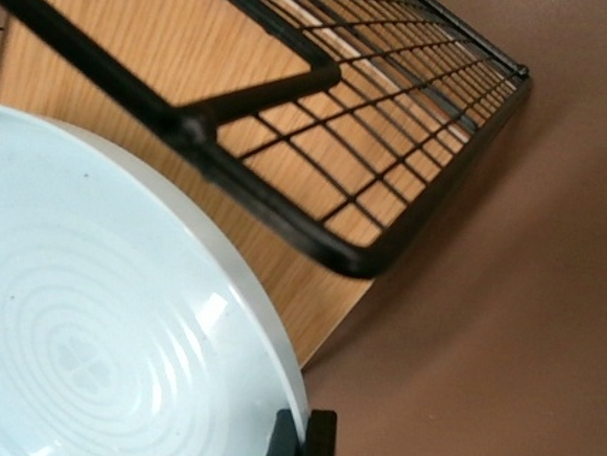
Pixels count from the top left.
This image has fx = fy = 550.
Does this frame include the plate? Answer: Yes.
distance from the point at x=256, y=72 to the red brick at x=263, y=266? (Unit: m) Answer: No red brick in this image.
